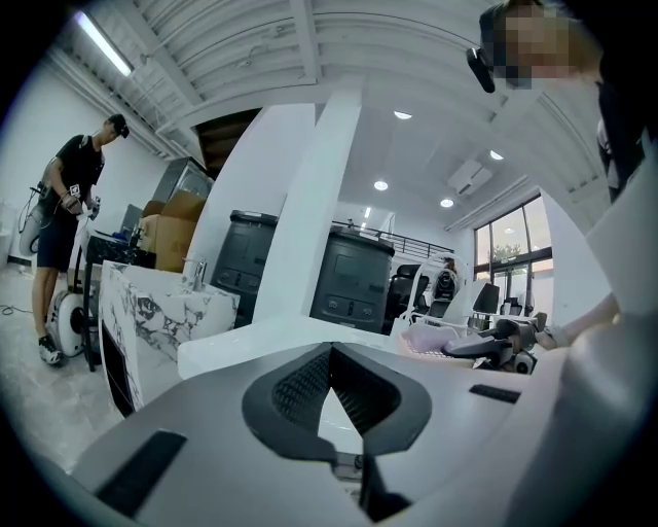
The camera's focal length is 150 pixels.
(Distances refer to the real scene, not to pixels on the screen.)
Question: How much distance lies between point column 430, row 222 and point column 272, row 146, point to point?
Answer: Approx. 274.0 inches.

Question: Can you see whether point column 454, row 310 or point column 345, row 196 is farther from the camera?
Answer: Point column 345, row 196.

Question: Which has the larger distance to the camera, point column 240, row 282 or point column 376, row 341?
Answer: Point column 240, row 282.

